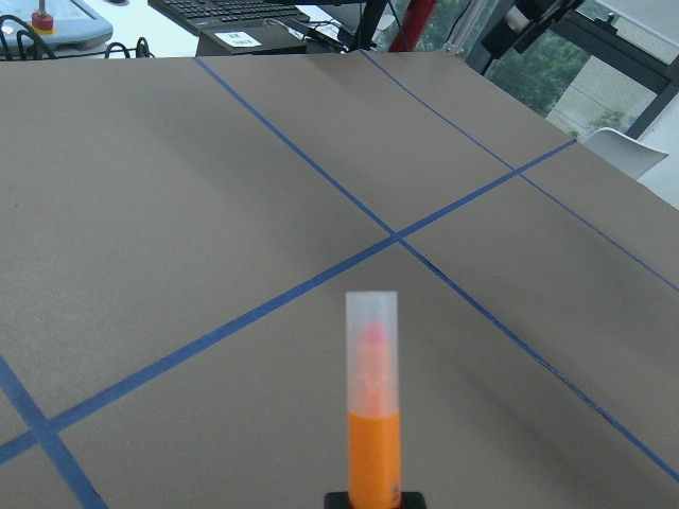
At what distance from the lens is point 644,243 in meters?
0.855

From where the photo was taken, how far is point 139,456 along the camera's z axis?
29.7cm

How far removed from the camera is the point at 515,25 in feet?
1.259

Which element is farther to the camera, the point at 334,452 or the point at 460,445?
the point at 460,445

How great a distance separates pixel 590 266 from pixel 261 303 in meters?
0.519

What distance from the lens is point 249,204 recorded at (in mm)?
514

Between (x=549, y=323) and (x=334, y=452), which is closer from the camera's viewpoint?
(x=334, y=452)

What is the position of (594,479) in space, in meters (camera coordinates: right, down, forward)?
(0.220, 0.193, 0.423)

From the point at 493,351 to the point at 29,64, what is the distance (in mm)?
585

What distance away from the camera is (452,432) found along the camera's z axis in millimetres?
402

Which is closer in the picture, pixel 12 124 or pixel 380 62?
pixel 12 124

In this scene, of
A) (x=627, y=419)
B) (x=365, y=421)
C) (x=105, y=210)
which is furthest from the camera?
(x=627, y=419)

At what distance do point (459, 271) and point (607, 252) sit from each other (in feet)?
1.111

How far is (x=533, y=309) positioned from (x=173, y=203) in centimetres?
41.5

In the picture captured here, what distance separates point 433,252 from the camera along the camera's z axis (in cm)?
58.0

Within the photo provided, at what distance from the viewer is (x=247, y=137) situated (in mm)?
606

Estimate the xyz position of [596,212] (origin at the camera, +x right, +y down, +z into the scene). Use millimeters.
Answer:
(457, -78, 874)

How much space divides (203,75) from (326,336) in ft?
1.437

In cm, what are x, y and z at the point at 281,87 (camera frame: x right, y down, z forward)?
(-8.7, -25.5, 74.4)

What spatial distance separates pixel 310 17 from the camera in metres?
1.308

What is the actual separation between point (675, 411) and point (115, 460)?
56.2 centimetres

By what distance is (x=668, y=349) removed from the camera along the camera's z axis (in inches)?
24.83

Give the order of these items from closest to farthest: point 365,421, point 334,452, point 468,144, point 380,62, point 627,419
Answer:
1. point 365,421
2. point 334,452
3. point 627,419
4. point 468,144
5. point 380,62
